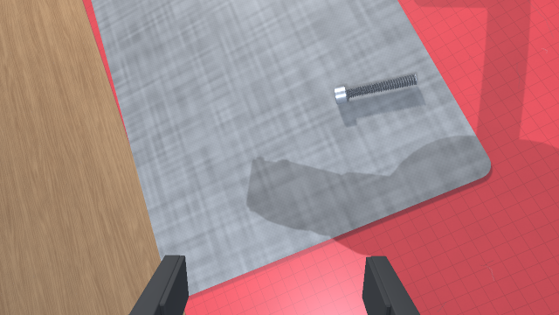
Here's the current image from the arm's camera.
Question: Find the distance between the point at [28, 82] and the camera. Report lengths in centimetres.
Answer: Approximately 150.5 centimetres.

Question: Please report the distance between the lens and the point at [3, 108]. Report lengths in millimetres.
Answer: Approximately 1514 millimetres.

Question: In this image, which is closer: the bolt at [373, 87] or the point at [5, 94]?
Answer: The bolt at [373, 87].

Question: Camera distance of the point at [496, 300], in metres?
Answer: Approximately 0.214 metres.

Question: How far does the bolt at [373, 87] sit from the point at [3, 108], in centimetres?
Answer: Approximately 178.0 centimetres.

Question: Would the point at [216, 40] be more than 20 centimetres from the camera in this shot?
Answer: Yes.

